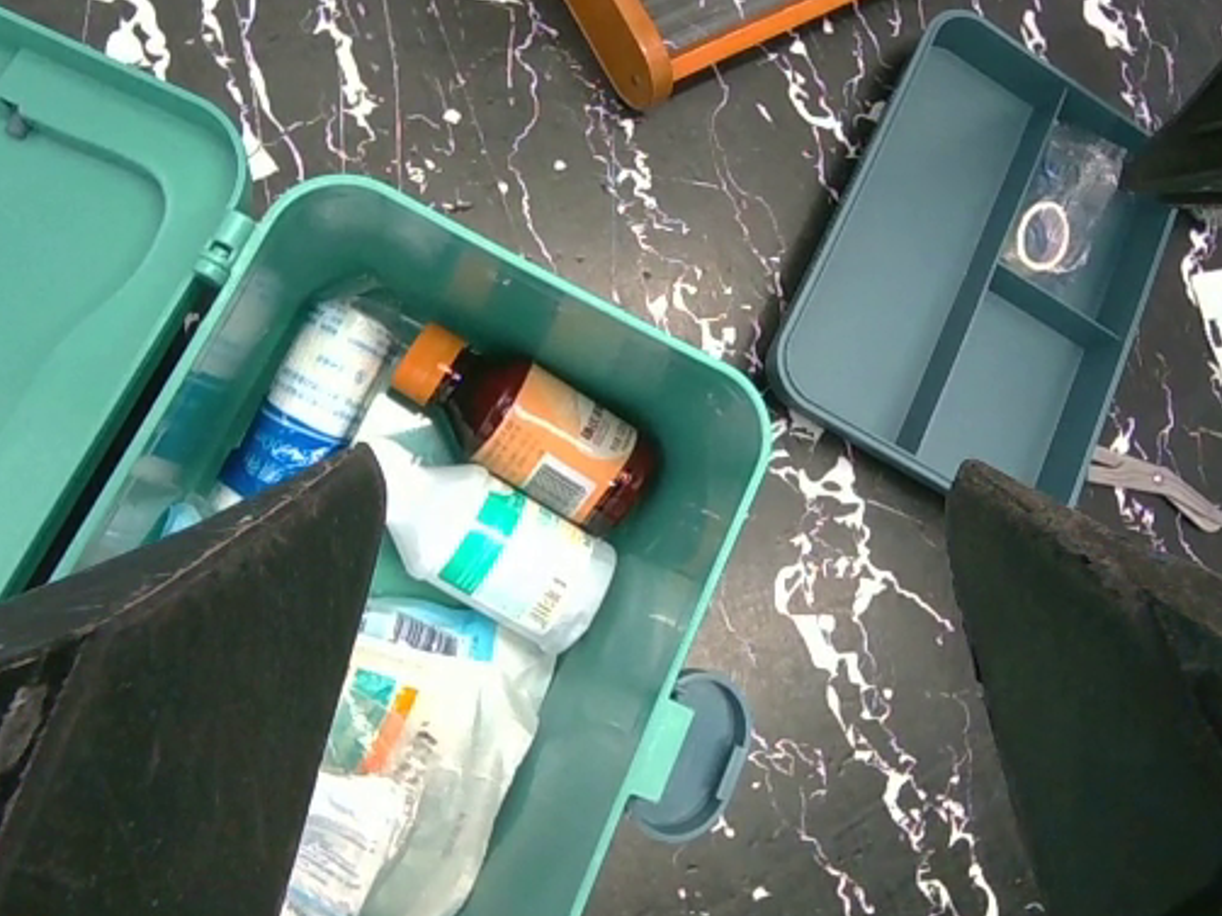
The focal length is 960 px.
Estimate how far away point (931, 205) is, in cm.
45.8
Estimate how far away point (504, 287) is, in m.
0.292
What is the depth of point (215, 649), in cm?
9.7
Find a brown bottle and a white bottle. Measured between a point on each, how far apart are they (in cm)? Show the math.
Brown bottle: pixel (555, 445), depth ≈ 34.3 cm
White bottle: pixel (470, 533), depth ≈ 32.8 cm
Offset in the image plane ≈ 4.0 cm
Depth offset = 34.3 − 32.8 = 1.5 cm
Total distance = √(offset in the image plane² + depth offset²) = √(4.0² + 1.5²) = 4.3 cm
